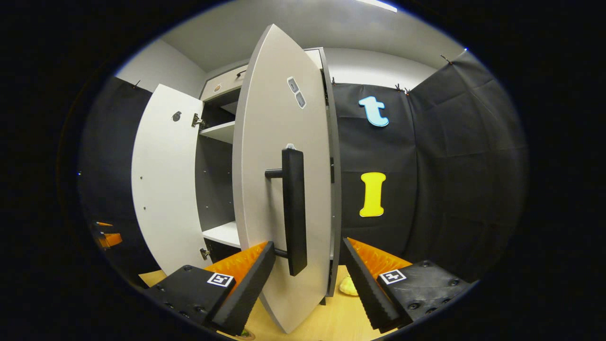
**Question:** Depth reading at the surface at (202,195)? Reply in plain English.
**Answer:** Close to 488 millimeters.

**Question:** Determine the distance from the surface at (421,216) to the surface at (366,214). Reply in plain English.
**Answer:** About 382 millimeters, straight-line.

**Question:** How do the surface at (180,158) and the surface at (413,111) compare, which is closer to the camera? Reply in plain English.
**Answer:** The surface at (180,158), I think.

